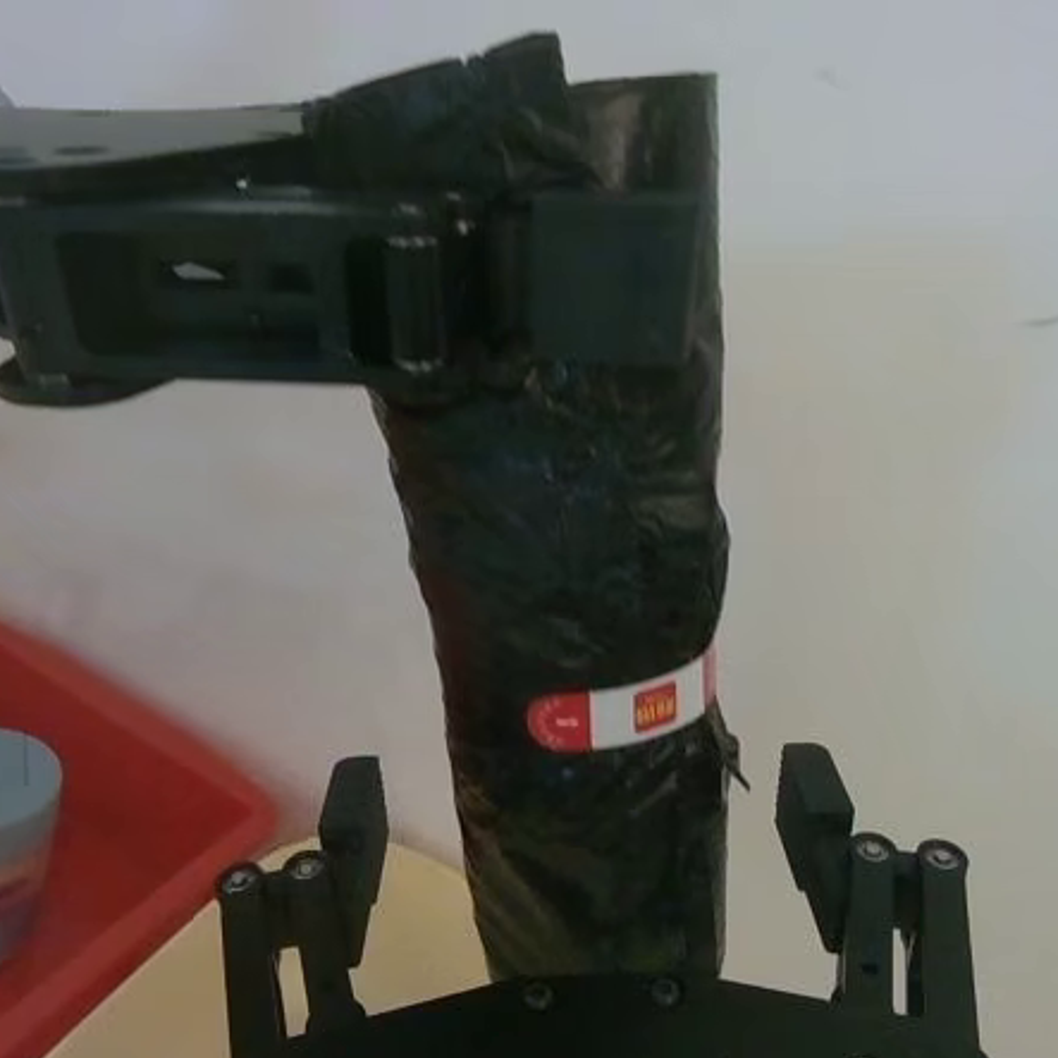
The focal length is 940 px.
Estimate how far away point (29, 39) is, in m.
0.34
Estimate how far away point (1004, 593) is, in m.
0.29
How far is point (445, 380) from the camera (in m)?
0.11
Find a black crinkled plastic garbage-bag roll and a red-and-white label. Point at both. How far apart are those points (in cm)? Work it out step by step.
Black crinkled plastic garbage-bag roll: pixel (555, 488), depth ≈ 12.0 cm
Red-and-white label: pixel (610, 717), depth ≈ 13.5 cm
Gap across the image ≈ 3.3 cm
Depth gap = 13.5 - 12.0 = 1.5 cm
Distance = sqrt(gap across the image^2 + depth gap^2) = sqrt(3.3^2 + 1.5^2) = 3.6 cm
